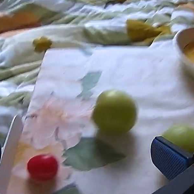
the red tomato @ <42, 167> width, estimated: 0.03 m.
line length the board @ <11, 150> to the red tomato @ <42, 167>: 0.04 m.
